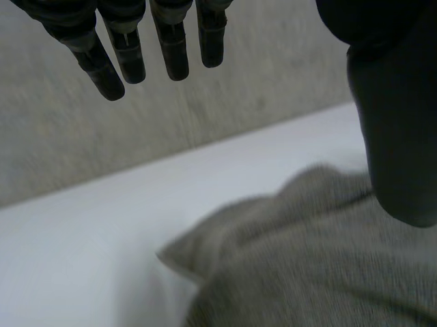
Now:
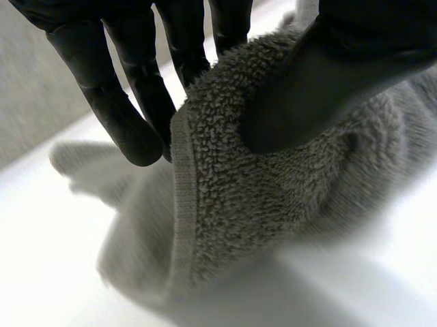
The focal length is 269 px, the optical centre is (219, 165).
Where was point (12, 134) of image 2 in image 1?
[52, 169]
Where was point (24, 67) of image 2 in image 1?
[87, 113]
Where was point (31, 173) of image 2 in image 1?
[51, 219]
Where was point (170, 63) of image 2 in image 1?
[224, 140]
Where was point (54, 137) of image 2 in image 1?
[89, 182]
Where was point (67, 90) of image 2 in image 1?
[118, 143]
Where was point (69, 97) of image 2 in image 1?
[118, 149]
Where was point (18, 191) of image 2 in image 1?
[30, 239]
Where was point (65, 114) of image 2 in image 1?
[108, 163]
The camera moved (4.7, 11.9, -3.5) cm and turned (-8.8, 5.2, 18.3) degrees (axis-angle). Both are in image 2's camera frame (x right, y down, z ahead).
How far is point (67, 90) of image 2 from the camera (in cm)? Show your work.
Same point in image 1: (118, 143)
Lens distortion: small
Without the rotation = (118, 143) rotated by (8.8, -5.2, -18.3) degrees = (79, 139)
Disparity in y = 139 - 90 = 49 px
Pixels from centre = 139 - 165 = -26 px
Depth = (focal length × move down - pixels from centre × move ahead) / disparity = (269 × 11.9 - (-26) × (-3.5)) / 49 = (3201.1 - 91) / 49 = 3110.1 / 49 = 63.5 cm
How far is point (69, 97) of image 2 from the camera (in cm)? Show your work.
Same point in image 1: (118, 149)
Lens distortion: small
Without the rotation = (118, 149) rotated by (8.8, -5.2, -18.3) degrees = (81, 145)
Disparity in y = 145 - 97 = 48 px
Pixels from centre = 145 - 165 = -20 px
Depth = (focal length × move down - pixels from centre × move ahead) / disparity = (269 × 11.9 - (-20) × (-3.5)) / 48 = (3201.1 - 70) / 48 = 3131.1 / 48 = 65.2 cm
